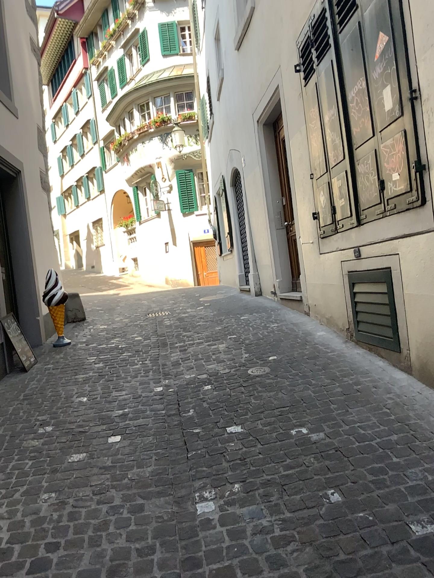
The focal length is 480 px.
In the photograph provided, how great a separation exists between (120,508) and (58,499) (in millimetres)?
357

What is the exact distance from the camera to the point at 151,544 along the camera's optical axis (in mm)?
2027

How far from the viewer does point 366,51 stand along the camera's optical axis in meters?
3.38

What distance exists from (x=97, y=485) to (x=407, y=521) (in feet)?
4.96

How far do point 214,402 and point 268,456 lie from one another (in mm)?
920

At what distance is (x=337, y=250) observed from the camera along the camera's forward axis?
4562mm

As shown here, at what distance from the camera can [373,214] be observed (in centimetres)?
365

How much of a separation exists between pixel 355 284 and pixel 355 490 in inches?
91.3

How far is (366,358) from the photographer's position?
4.03m

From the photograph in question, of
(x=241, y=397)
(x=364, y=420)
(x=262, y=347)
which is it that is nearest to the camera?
(x=364, y=420)

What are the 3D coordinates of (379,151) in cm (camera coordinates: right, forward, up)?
(114, 341, 96)

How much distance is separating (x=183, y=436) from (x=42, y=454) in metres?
0.87

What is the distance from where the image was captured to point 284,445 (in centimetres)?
272

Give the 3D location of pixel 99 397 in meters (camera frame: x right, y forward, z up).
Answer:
(-0.95, 3.88, -0.88)

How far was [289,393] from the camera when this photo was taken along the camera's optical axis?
3.46 metres

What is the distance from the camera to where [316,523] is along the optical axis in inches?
79.4

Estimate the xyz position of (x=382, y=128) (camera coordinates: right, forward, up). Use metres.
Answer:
(1.15, 3.37, 1.11)

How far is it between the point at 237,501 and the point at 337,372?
5.76ft

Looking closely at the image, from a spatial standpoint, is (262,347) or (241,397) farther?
(262,347)

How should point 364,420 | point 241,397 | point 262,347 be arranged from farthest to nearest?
1. point 262,347
2. point 241,397
3. point 364,420

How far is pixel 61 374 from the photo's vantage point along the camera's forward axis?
460cm

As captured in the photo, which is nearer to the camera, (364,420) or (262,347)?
(364,420)
